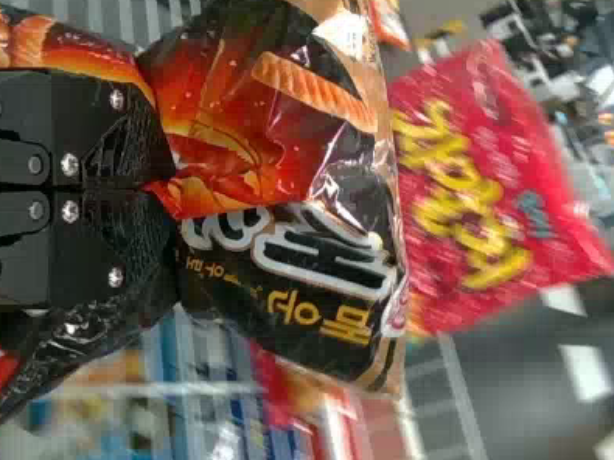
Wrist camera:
**Question:** which is deeper the point at <510, 280> or the point at <347, 101>
**Answer:** The point at <510, 280>

**Question:** Of the point at <342, 299> and the point at <484, 73>, which sits deeper in the scene?
**Answer:** The point at <484, 73>

**Question:** please estimate depth for the point at <454, 190>
**Answer:** Around 364 mm

**Question:** Guess how far the point at <488, 140> is from the lens.
**Answer:** Around 372 mm

**Question:** So is the point at <519, 143> further from the camera than 200 mm, would you say?
**Answer:** Yes

**Question:** Estimate the distance that separates the point at <510, 280> and the point at <342, 299>.
**Answer:** Around 214 mm

